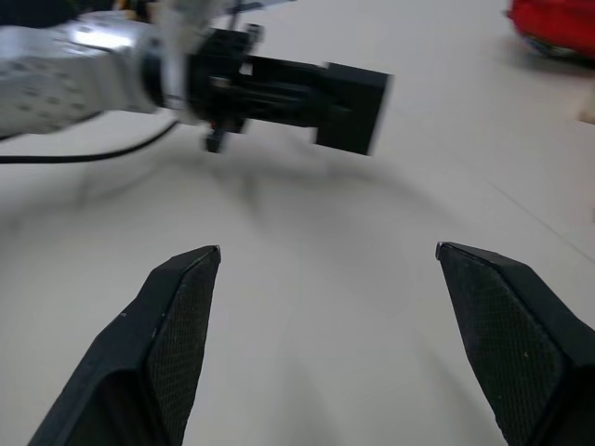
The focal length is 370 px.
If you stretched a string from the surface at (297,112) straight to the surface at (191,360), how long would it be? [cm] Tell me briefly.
Straight line: 18.5 cm.
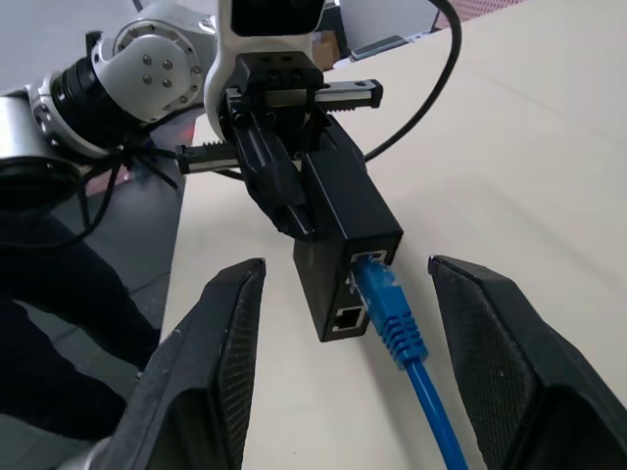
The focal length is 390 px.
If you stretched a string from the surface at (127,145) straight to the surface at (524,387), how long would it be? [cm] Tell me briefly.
Straight line: 27.2 cm.
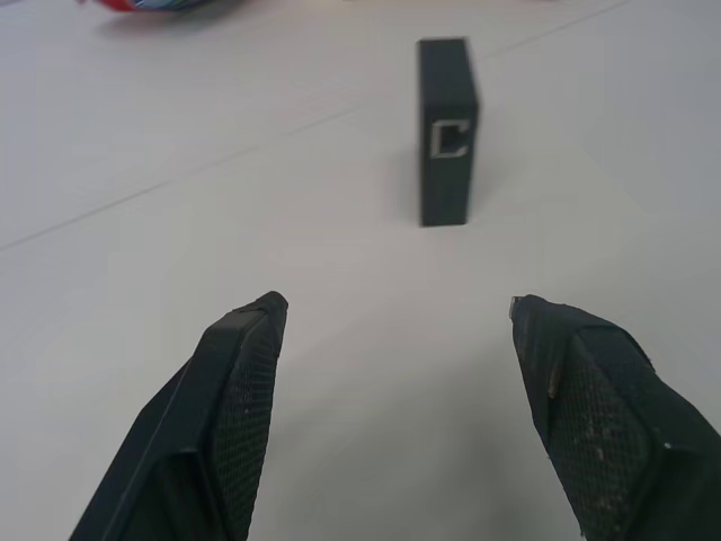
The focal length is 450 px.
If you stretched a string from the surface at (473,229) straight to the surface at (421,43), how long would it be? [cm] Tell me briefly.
Straight line: 7.8 cm.
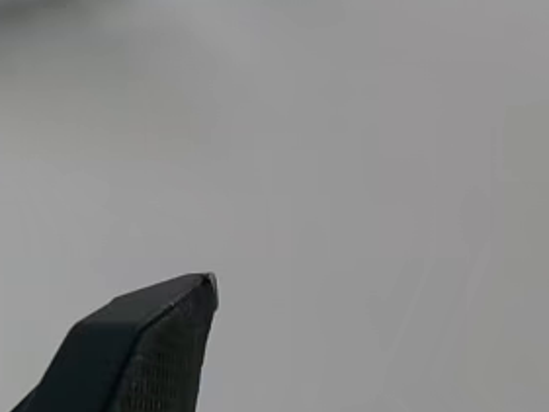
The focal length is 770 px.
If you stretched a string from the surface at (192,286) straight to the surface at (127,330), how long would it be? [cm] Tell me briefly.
Straight line: 2.1 cm.
